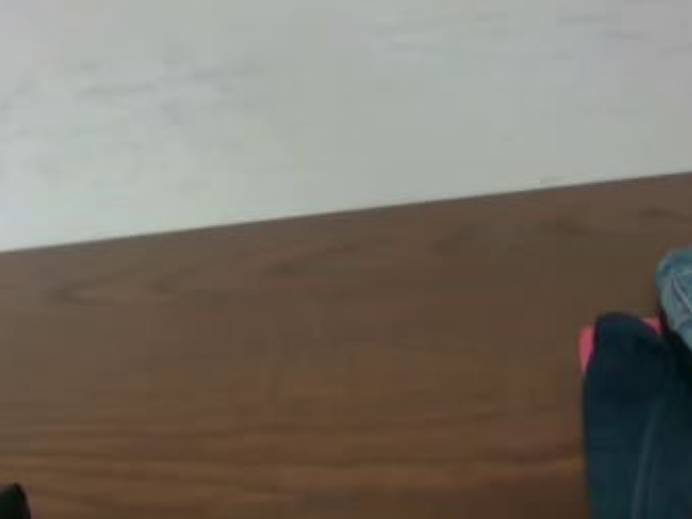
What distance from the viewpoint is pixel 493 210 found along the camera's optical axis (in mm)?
580

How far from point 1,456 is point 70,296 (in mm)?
198

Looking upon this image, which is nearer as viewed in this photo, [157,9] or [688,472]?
[688,472]

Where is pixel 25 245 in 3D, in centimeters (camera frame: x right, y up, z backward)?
(-32.3, 1.4, -67.6)

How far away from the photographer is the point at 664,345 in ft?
1.142

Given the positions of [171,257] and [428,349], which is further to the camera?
[171,257]

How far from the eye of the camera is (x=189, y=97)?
590 millimetres

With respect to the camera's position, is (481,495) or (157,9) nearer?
(481,495)

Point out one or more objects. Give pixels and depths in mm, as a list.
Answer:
- navy garment (647, 483): 266 mm

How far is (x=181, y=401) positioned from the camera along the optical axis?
1.338 feet

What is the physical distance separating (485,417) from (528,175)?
0.302 m

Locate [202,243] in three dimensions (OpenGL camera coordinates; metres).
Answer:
(-0.132, 0.014, -0.617)

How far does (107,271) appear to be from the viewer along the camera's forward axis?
1.950 feet

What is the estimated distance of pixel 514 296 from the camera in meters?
0.454

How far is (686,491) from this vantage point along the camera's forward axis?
25.2 cm

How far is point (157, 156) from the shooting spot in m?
0.619

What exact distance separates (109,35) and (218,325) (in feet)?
0.900

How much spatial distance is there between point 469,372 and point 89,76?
424 millimetres
